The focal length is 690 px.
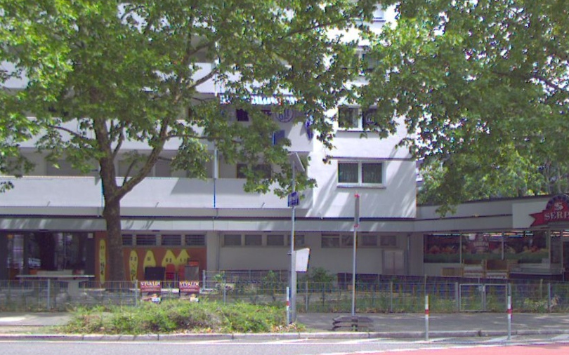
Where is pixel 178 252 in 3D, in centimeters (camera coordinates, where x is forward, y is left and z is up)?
(3392, 523, -361)

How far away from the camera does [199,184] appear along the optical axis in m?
34.0

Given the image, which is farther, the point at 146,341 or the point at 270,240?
the point at 270,240

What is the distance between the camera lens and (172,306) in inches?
564

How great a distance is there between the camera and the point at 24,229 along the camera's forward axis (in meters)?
33.4

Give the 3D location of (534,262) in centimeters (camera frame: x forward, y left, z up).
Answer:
(3022, -1092, -358)

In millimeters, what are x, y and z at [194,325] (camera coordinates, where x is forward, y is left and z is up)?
(14235, 1894, -2983)

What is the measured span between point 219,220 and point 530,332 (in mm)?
19968

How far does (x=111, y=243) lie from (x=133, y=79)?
1098cm

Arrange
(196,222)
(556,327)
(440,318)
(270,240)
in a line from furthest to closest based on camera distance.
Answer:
(270,240) > (196,222) > (440,318) > (556,327)

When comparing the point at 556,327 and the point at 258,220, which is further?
the point at 258,220

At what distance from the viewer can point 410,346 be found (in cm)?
1142

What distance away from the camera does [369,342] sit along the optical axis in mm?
12125

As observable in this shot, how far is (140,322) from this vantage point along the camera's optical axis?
46.2 ft

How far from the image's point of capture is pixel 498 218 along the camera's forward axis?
2992 cm

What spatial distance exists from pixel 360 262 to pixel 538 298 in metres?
13.5

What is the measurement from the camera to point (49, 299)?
19.8 m

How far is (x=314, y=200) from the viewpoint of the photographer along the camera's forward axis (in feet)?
115

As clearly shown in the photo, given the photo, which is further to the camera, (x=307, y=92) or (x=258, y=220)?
(x=258, y=220)

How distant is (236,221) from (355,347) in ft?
71.0

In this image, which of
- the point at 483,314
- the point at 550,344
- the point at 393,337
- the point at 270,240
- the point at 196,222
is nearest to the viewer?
the point at 550,344

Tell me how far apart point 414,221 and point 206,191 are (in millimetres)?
10195

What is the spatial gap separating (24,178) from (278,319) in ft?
73.1
